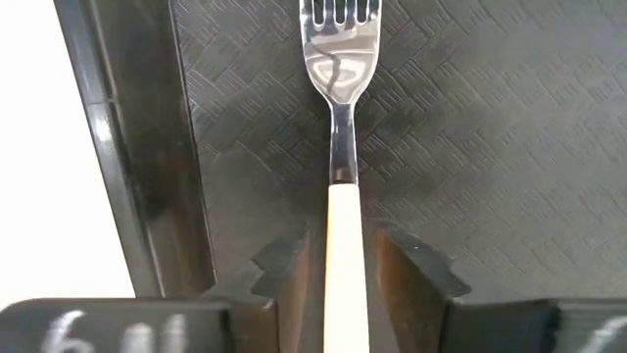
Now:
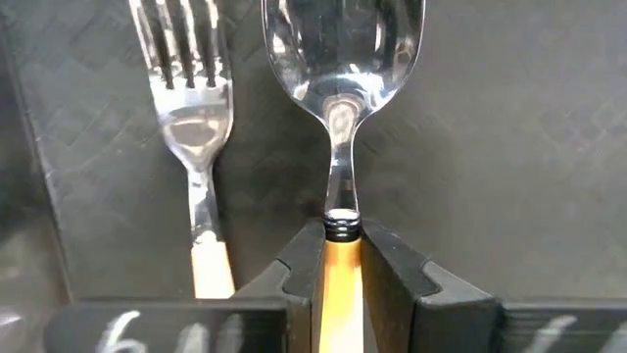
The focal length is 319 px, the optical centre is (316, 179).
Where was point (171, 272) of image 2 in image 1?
[298, 210]
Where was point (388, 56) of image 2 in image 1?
out of view
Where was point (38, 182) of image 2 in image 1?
[186, 119]
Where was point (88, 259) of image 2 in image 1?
[224, 194]
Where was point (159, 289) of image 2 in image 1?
[285, 226]
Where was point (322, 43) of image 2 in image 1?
out of view
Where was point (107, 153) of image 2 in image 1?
[249, 90]
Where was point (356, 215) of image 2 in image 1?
moved
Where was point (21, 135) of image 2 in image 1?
[173, 71]
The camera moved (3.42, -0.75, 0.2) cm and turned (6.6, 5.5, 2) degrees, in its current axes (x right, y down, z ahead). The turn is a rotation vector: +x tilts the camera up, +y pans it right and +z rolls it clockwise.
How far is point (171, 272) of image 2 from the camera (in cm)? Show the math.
In image 1: (298, 210)
Lens distortion: small
Without the rotation = (298, 210) rotated by (-6.6, -5.5, -2) degrees = (268, 249)
Parallax in x = 268 - 171 = 97 px
Pixels from centre = 268 - 316 = -48 px
Depth = (focal length * move right - pixels from centre * move ahead) / parallax = (319 * 3.42 - (-48) * 0.2) / 97 = (1090.98 - (-9.6)) / 97 = 1100.58 / 97 = 11.3 cm
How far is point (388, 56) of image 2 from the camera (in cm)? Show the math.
In image 1: out of view, so can't triangulate
Estimated depth: about 8.7 cm
